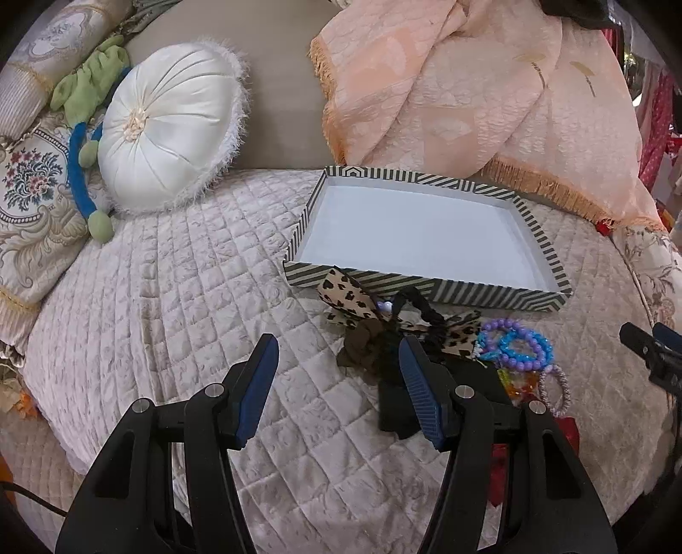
Compare the depth of the shallow striped cardboard tray @ x=431, y=290 and the fringed peach blanket @ x=490, y=107. Which is farther?
Of the shallow striped cardboard tray @ x=431, y=290 and the fringed peach blanket @ x=490, y=107, the more distant from the viewpoint is the fringed peach blanket.
Which is farther out, the spot at x=546, y=312 or the spot at x=184, y=260?
In this photo, of the spot at x=546, y=312 and the spot at x=184, y=260, the more distant one is the spot at x=184, y=260.
How much larger is the depth of the spot at x=314, y=161 than that of the spot at x=275, y=269?
Compared with the spot at x=275, y=269, the spot at x=314, y=161 is farther from the lens by 20.0 cm.
The spot at x=190, y=213 — depth?
Seen from the camera, the spot at x=190, y=213 lies at a depth of 39.9 cm.
camera to the spot at x=528, y=324 distance pls
Looking through the camera, the spot at x=528, y=324 is about 23.9 cm away.
Please tell me the depth of the spot at x=389, y=70 as seen from the camera.
The spot at x=389, y=70 sits 32.1 cm from the camera.
